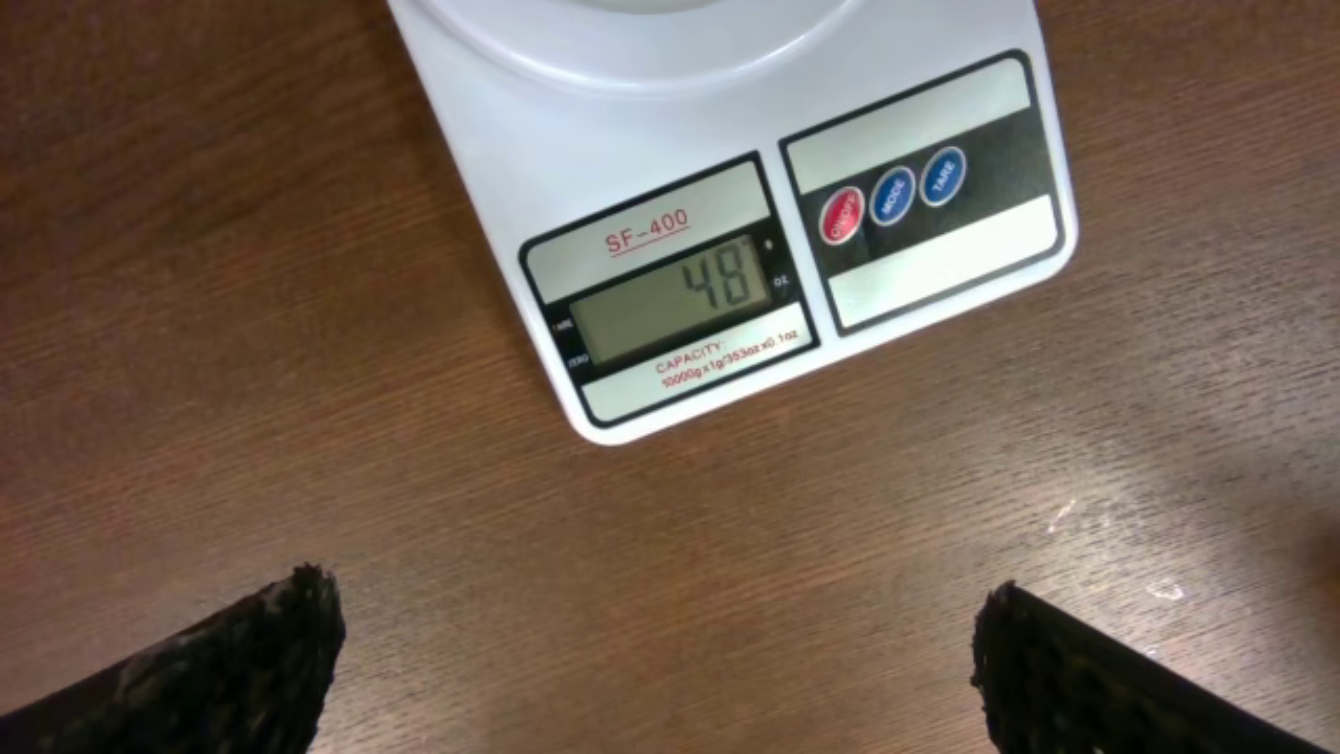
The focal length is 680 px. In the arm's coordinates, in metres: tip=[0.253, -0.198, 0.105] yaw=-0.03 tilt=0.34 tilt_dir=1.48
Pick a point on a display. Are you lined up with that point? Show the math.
Display: at (700, 290)
Spot straight below the gripper: (660, 444)
Gap right in the image: about 0.011 m
Gap up in the image: about 0.046 m
Image right, in the arm's axes = (cos(yaw), sin(yaw)) = (cos(-0.03), sin(-0.03)) = (1.000, -0.030)
Image up, in the arm's axes = (-sin(yaw), cos(yaw)) = (0.030, 1.000)
Move = gap right * image right + gap up * image up = 0.011 * (1.000, -0.030) + 0.046 * (0.030, 1.000) = (0.012, 0.046) m
Goal = tip + move = (0.253, -0.198) + (0.012, 0.046) = (0.265, -0.152) m
Length of the move = sqrt(0.012^2 + 0.046^2) = 0.048 m
Lined up (within 0.02 m)? 0.048 >= 0.02, so no
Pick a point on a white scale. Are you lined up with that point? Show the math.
White scale: at (765, 170)
Spot straight below the gripper: (660, 444)
Gap right in the image: about 0.027 m
Gap up in the image: about 0.078 m
Image right, in the arm's axes = (cos(yaw), sin(yaw)) = (cos(-0.03), sin(-0.03)) = (1.000, -0.030)
Image up, in the arm's axes = (-sin(yaw), cos(yaw)) = (0.030, 1.000)
Move = gap right * image right + gap up * image up = 0.027 * (1.000, -0.030) + 0.078 * (0.030, 1.000) = (0.029, 0.077) m
Goal = tip + move = (0.253, -0.198) + (0.029, 0.077) = (0.282, -0.121) m
Length of the move = sqrt(0.029^2 + 0.077^2) = 0.082 m
Lined up (within 0.02 m)? 0.082 >= 0.02, so no
